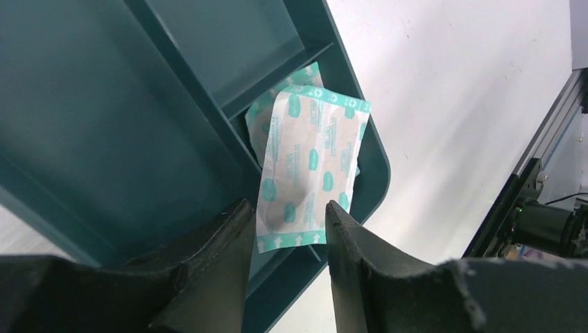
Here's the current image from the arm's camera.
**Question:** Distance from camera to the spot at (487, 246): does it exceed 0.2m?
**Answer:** Yes.

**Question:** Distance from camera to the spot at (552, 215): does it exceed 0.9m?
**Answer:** No.

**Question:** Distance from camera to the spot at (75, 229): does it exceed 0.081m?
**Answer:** Yes.

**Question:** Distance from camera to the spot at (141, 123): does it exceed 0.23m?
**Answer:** No.

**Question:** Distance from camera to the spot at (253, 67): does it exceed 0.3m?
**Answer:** No.

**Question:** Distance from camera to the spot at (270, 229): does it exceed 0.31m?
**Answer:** No.

